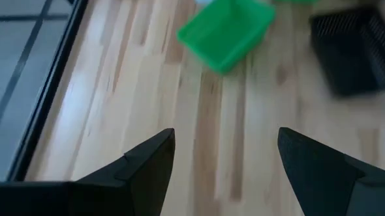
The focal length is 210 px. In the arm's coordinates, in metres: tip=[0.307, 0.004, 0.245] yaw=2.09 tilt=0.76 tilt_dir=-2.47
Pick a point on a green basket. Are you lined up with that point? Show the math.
Green basket: pixel (225, 25)
Spot straight below the gripper: (240, 174)
Error right in the picture ≈ -0.014 m
Error up in the picture ≈ 0.303 m
Picture right, in the arm's axes = (cos(yaw), sin(yaw)) = (cos(2.09), sin(2.09)) = (-0.496, 0.868)
Picture up, in the arm's axes = (-sin(yaw), cos(yaw)) = (-0.868, -0.496)
Move = error right × picture right + error up × picture up = -0.014 × (-0.496, 0.868) + 0.303 × (-0.868, -0.496) = (-0.256, -0.162) m
Target = tip + move = (0.307, 0.004) + (-0.256, -0.162) = (0.051, -0.158) m
Length of the move = √((-0.256)² + (-0.162)²) = 0.303 m
Lined up (within 0.02 m)? 0.303 ≥ 0.02, so no
